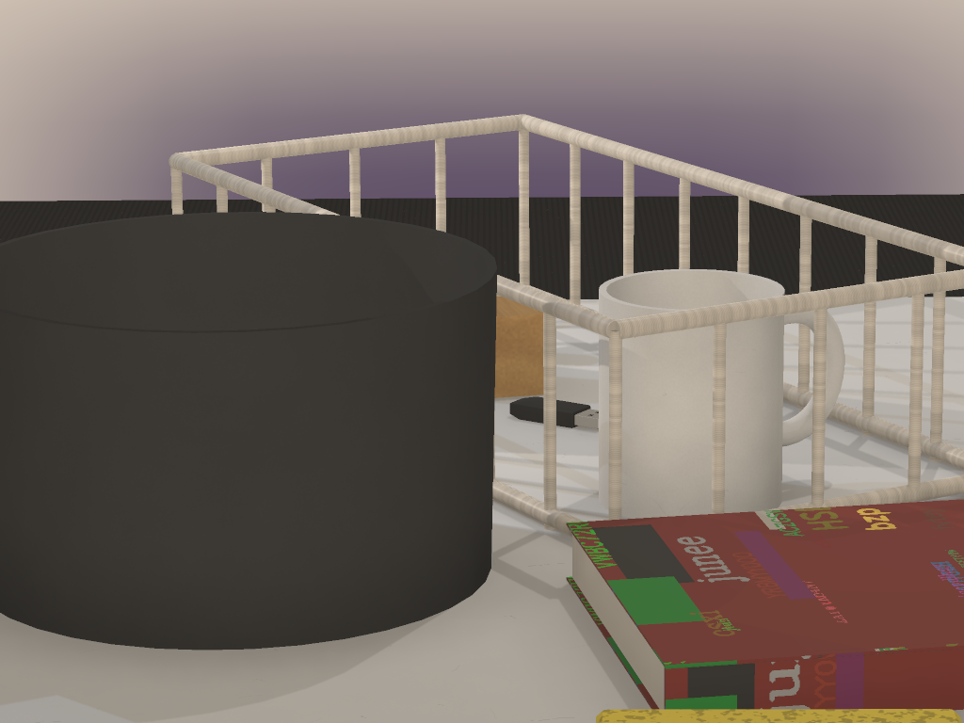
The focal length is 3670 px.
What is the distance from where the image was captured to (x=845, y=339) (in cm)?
171.6

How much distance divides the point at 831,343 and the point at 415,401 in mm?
247

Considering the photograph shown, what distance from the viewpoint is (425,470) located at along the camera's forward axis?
4.273 ft

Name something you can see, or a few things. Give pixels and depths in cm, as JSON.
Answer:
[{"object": "plug", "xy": [565, 412], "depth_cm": 156.6}, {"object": "mug", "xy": [685, 395], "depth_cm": 141.5}]

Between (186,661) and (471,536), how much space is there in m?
0.123

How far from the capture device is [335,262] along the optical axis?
4.732 ft

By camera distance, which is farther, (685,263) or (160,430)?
(685,263)

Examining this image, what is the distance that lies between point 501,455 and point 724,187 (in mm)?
178

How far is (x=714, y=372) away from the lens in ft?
4.559

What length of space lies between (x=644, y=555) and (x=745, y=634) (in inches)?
3.68

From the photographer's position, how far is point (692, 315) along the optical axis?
54.15 inches

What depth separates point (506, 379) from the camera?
63.61 inches

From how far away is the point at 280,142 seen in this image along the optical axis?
5.603 feet

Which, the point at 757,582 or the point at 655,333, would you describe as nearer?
the point at 757,582

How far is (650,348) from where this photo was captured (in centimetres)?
141.5

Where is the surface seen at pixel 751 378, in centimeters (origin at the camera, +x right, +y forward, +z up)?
(10.4, 142.0, -0.7)

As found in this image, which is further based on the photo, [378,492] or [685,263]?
[685,263]

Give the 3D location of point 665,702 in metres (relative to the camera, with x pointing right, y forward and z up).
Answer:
(0.060, 1.202, -0.112)
